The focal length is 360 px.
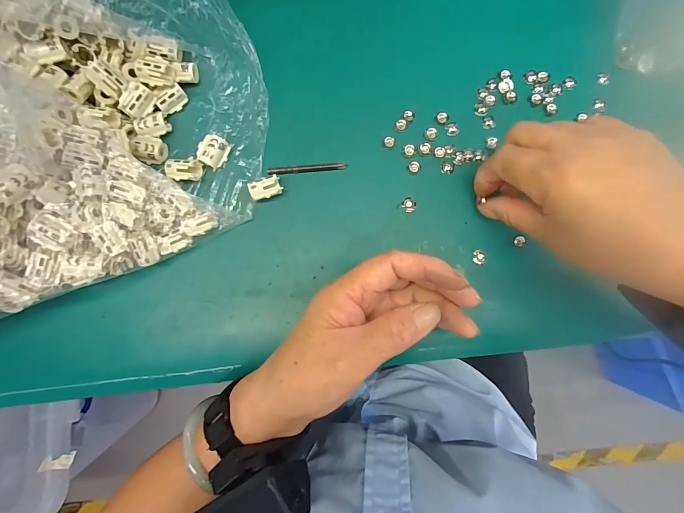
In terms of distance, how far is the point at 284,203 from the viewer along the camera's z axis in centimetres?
26.5

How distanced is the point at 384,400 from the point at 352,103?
299 mm

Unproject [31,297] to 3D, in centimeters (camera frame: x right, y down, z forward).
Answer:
(-19.0, 2.5, 22.8)

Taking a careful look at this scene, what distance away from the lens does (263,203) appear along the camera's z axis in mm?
264

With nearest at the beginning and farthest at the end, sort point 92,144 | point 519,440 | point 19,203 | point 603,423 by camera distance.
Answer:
1. point 19,203
2. point 92,144
3. point 519,440
4. point 603,423

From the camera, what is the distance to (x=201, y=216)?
10.01 inches

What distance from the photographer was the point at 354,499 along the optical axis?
0.226 m

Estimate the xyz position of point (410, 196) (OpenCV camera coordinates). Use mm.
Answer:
(51, -45, 265)

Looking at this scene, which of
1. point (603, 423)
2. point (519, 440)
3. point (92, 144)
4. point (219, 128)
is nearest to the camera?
point (92, 144)

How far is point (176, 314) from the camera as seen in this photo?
262 mm

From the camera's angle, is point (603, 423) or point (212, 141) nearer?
point (212, 141)

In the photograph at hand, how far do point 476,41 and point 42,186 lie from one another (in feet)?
1.166

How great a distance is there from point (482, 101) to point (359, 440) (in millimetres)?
271

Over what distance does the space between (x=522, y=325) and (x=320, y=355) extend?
15.2 cm

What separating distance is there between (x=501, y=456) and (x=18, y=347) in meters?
0.358

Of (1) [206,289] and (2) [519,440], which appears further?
(2) [519,440]

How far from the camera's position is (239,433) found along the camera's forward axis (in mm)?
221

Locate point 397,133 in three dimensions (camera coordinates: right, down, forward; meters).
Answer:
(0.042, -0.093, 0.268)

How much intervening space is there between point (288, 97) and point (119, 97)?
116 millimetres

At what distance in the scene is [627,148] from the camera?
17.2cm

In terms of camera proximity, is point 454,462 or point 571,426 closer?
point 454,462

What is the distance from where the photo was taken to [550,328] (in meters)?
0.250

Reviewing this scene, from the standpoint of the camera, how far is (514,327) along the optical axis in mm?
255
